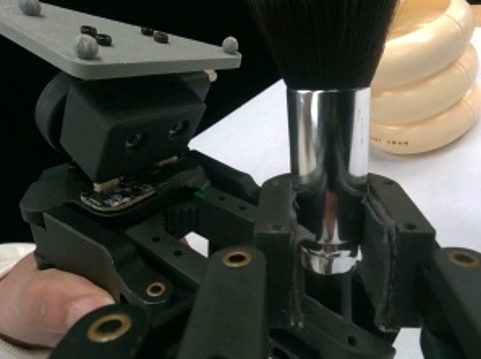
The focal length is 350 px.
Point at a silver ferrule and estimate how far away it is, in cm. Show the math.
Position in the image: (326, 112)
Edges: (328, 92), (332, 273)
Apparent size = sqrt((332 - 328)**2 + (273 - 92)**2) = 181 px
Real size ~ 4.4 cm
Distance from the camera = focal length * real size / apparent size = 350 * 4.4 / 181 = 8.5 cm
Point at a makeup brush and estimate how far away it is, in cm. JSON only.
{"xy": [324, 31], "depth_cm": 7.4}
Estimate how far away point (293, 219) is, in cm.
8.0
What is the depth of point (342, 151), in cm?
8.3
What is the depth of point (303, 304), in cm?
10.0
